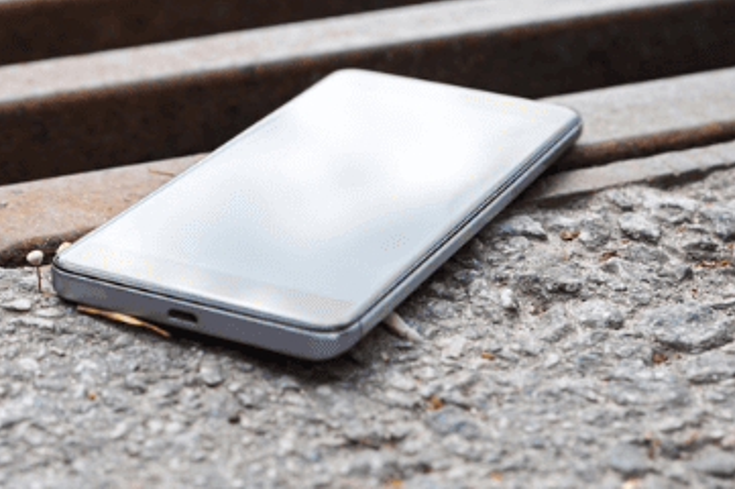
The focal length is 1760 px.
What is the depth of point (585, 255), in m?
0.424
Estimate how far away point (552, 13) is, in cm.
54.6
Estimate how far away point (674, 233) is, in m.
0.435
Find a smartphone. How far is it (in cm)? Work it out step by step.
Pixel: (318, 212)
Edges: (66, 298), (575, 115)
Size in pixels = sqrt((575 - 66)^2 + (298 - 115)^2) = 541 px
Physical size: about 12.6 cm
Depth = focal length * physical size / size in pixels = 1760 * 12.6 / 541 = 41.0 cm
